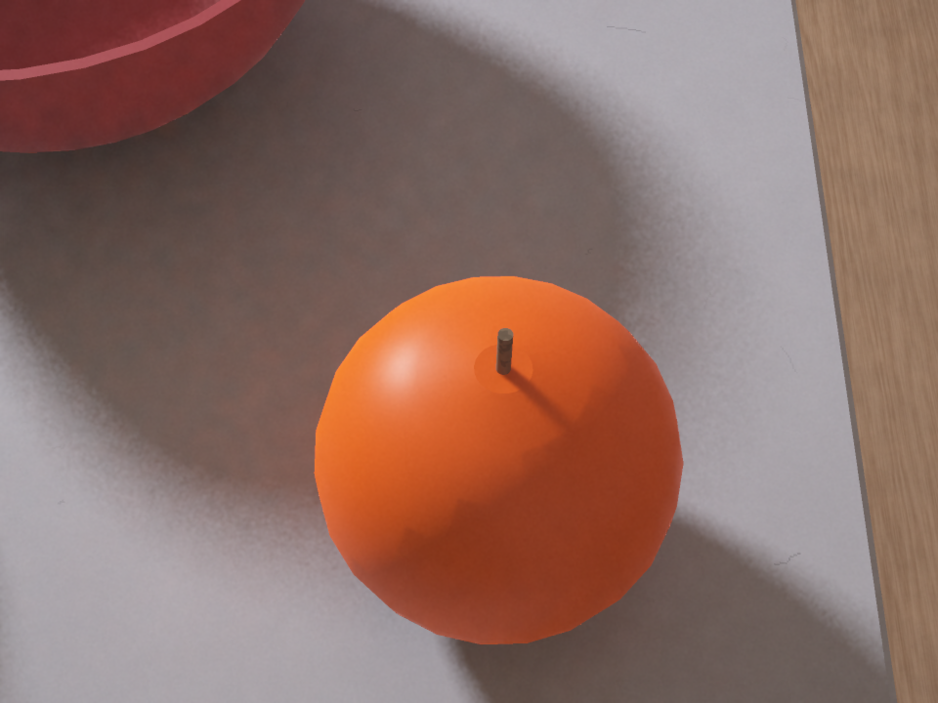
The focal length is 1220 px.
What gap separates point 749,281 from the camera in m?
0.290

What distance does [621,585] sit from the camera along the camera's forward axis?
211mm

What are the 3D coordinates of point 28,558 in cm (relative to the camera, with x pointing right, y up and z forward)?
(-9.0, -4.2, 25.0)

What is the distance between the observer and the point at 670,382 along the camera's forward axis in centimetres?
27.5

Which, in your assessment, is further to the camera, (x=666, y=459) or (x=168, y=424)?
(x=168, y=424)

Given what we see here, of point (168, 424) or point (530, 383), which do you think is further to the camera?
point (168, 424)

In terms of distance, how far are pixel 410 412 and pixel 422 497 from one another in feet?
0.046

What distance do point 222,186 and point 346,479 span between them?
12.3cm

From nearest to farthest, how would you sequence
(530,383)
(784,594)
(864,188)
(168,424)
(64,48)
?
1. (530,383)
2. (784,594)
3. (168,424)
4. (64,48)
5. (864,188)

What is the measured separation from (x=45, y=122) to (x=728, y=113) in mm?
170

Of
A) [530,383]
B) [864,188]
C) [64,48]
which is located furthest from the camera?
[864,188]

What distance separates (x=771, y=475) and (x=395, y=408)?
99 millimetres

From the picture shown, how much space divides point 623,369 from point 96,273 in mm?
142

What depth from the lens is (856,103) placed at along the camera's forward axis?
5.101 ft

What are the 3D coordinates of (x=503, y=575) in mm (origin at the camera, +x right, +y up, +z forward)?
(6, -37, 199)

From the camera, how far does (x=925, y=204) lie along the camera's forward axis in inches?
57.68

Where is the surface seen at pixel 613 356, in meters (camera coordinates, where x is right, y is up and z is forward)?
(0.025, -0.001, 0.209)

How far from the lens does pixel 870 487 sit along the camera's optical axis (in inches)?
49.51

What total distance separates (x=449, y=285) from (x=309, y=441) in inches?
2.41

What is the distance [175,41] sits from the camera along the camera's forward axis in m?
0.255

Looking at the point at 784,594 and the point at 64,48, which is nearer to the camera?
the point at 784,594

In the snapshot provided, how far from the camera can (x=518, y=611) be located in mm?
204

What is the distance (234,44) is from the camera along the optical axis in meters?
0.269
